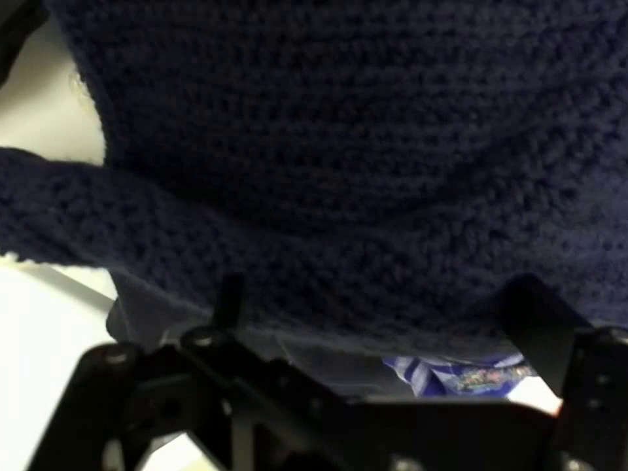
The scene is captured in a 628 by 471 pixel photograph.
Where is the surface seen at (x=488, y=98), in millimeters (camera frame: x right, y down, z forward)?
(51, -40, 145)

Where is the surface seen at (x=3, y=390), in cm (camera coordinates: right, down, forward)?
(-32.7, 16.4, 48.5)

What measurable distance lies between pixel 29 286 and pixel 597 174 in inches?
17.13

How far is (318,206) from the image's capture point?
0.537 ft

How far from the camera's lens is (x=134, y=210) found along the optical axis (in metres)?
0.152

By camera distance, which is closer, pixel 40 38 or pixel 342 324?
pixel 342 324

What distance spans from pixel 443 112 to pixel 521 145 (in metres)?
0.025

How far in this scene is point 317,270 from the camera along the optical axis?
15.5cm

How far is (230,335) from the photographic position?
0.117 m

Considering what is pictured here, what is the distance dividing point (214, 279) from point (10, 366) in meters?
0.433

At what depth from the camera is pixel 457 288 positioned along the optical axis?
0.155 metres

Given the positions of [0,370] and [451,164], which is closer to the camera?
[451,164]

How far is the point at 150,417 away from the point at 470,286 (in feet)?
0.332

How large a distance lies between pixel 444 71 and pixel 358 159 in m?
0.036

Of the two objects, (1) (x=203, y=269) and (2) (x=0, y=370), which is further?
(2) (x=0, y=370)

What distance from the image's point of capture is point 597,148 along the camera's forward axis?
0.142 m

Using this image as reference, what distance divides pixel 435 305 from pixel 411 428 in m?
0.072

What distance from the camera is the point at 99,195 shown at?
0.500 ft

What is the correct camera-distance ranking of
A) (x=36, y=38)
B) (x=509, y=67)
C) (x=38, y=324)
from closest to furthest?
(x=509, y=67) → (x=36, y=38) → (x=38, y=324)

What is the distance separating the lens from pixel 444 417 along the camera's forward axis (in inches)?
3.66

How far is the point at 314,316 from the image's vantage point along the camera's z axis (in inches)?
6.13

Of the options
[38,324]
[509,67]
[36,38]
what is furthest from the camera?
[38,324]

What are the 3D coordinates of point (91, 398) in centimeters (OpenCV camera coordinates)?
(-4.3, 3.2, 9.0)
